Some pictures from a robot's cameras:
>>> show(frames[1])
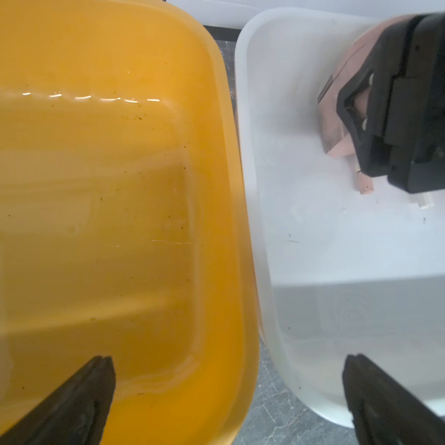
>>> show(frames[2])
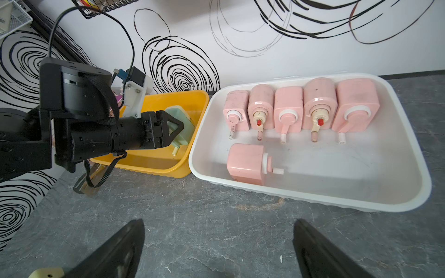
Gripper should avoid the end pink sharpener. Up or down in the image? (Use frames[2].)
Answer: down
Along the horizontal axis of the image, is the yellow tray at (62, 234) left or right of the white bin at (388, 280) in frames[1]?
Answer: left
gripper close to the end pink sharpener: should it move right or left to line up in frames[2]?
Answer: right
